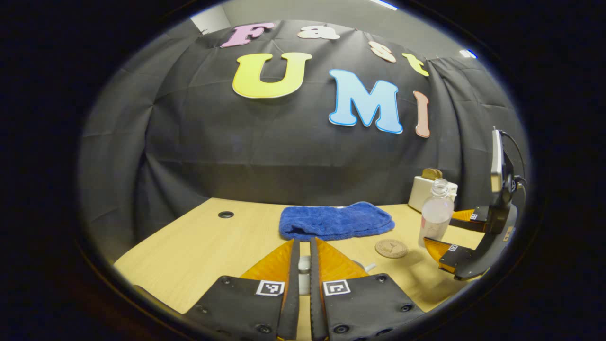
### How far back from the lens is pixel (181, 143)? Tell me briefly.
Pixel (181, 143) sits about 19.6 inches away.

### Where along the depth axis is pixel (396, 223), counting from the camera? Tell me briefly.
The depth is 17.9 inches.

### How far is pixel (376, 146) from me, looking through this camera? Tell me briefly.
Roughly 23.9 inches from the viewpoint.

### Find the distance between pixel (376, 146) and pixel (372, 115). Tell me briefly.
~6.2 inches

